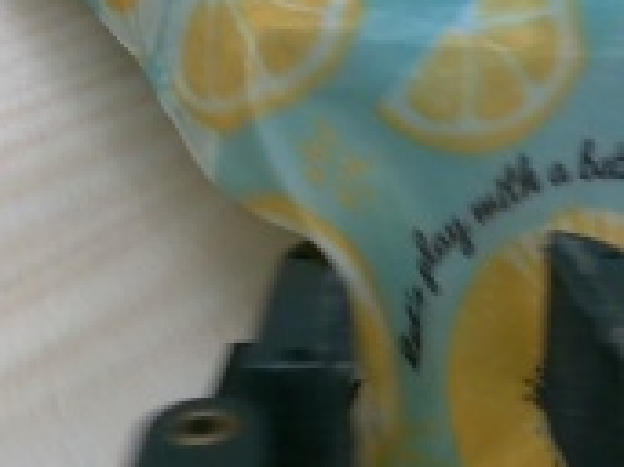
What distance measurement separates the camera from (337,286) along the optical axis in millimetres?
91

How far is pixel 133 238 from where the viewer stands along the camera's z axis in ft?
0.474

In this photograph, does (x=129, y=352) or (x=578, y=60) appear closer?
(x=578, y=60)

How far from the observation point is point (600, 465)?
2.94 inches

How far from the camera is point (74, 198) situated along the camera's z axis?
0.487ft

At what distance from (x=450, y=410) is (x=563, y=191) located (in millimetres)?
30

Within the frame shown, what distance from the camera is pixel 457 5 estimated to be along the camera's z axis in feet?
0.318

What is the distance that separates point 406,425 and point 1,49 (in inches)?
4.63

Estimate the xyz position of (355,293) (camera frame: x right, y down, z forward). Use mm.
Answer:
(5, 7, 94)

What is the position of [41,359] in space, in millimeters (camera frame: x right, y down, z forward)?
(-44, 21, 135)

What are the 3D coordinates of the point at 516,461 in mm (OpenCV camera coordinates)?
(24, 27, 91)

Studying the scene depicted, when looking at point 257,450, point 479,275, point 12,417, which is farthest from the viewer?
point 12,417

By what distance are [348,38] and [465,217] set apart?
26 millimetres

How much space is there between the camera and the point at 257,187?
0.101 m

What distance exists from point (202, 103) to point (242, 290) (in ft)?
0.143

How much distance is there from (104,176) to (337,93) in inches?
2.72

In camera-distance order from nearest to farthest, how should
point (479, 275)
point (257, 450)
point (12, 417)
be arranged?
1. point (257, 450)
2. point (479, 275)
3. point (12, 417)

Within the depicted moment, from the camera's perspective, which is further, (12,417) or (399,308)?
(12,417)

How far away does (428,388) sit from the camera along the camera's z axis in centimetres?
9.4

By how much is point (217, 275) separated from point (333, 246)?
50 millimetres

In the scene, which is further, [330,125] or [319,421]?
[330,125]

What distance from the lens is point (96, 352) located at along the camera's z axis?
13.5cm

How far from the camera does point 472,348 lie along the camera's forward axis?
9.3 centimetres
